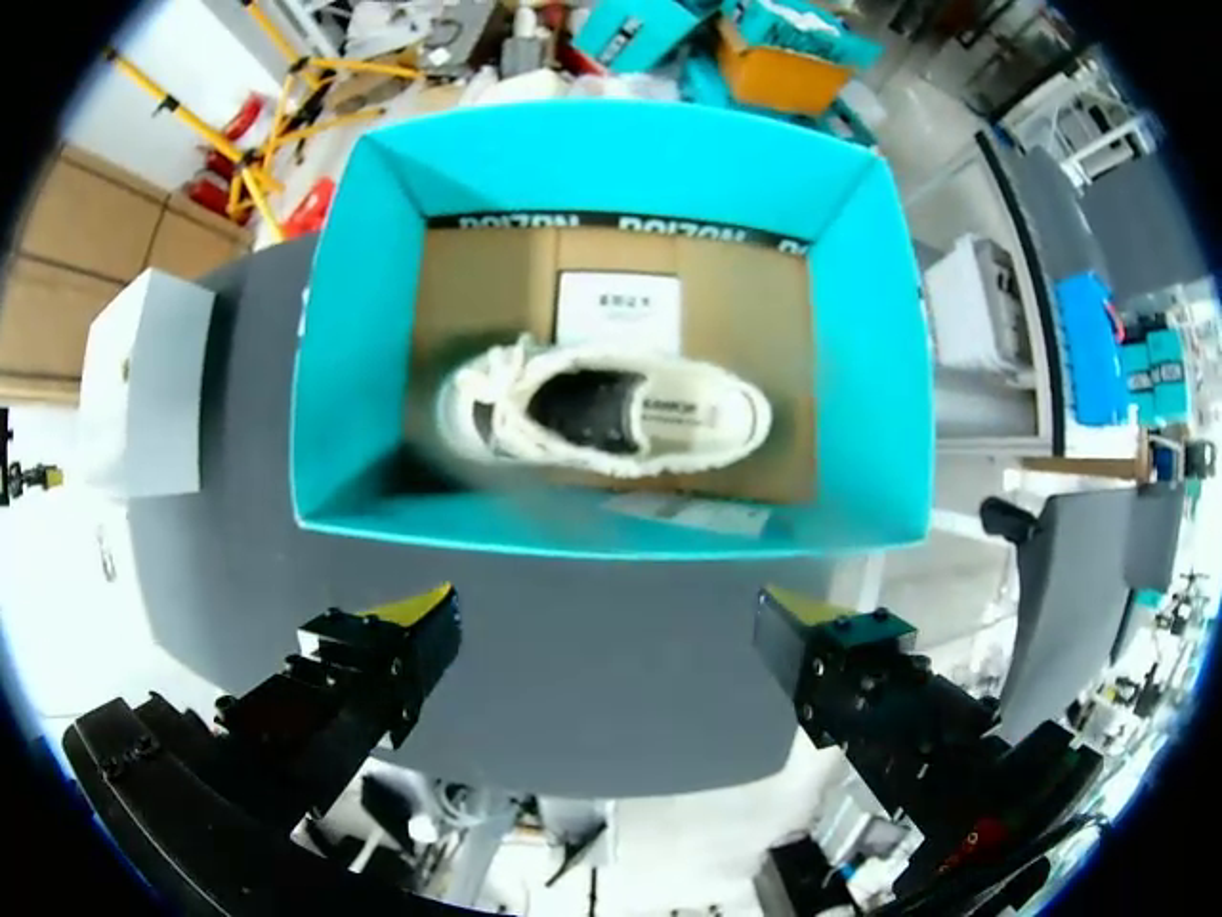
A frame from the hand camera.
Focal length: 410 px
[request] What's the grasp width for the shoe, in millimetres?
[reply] 85mm.
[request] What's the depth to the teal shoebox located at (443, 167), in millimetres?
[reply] 249mm.
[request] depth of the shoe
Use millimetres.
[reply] 282mm.
